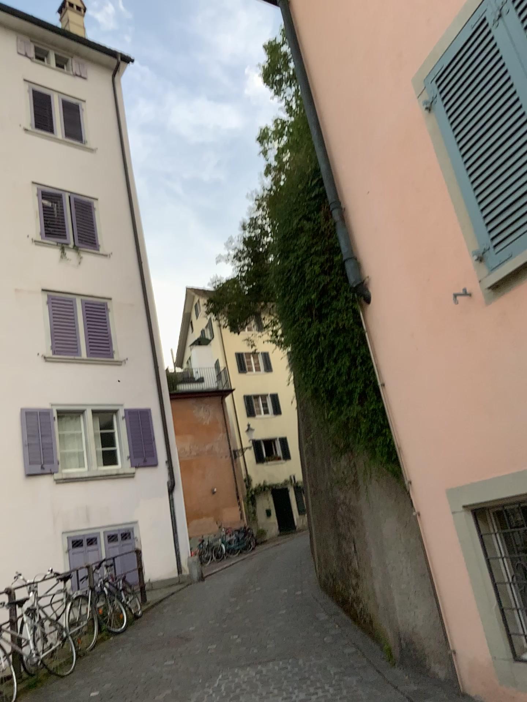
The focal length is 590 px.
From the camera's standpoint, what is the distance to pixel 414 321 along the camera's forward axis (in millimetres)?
4223

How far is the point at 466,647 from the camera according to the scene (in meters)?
3.93

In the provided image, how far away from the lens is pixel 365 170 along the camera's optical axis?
4699 mm

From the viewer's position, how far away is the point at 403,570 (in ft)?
15.2

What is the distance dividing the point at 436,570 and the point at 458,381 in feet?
4.69

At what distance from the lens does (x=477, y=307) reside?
358 centimetres

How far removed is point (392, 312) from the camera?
4496 millimetres

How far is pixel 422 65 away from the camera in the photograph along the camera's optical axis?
3.92 m

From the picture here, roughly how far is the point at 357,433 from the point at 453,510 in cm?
117

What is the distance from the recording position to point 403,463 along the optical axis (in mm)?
4543

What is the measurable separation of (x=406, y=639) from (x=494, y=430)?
210 centimetres

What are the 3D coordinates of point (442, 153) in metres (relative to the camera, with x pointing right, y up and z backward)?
(1.13, 1.25, -3.77)

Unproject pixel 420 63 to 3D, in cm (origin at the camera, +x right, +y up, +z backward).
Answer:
(104, 192, -395)

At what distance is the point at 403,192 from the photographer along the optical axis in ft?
13.8

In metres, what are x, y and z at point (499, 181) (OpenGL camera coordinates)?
(1.33, 0.95, -3.34)
